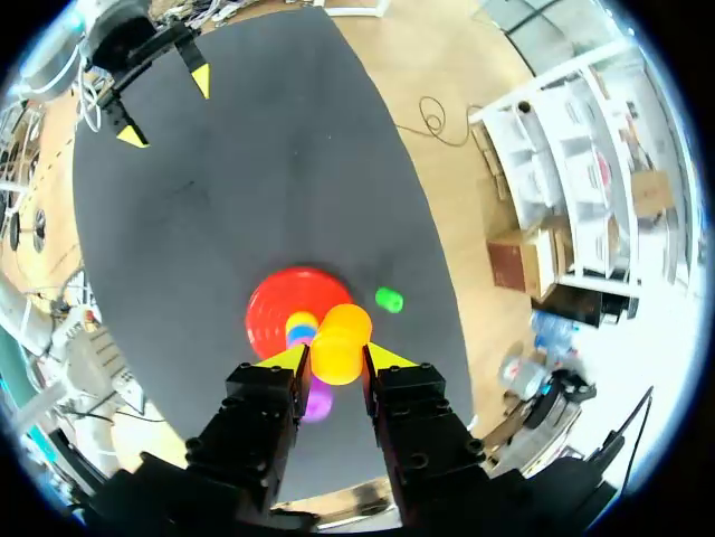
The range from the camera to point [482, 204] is 1.270 m.
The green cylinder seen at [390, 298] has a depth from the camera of 0.341 m.
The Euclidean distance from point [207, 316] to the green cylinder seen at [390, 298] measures 0.293 m.
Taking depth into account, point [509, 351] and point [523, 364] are 0.173 m apart.
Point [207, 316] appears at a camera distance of 0.331 m.
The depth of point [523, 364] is 1.347 m.
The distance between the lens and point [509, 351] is 1.492 m.
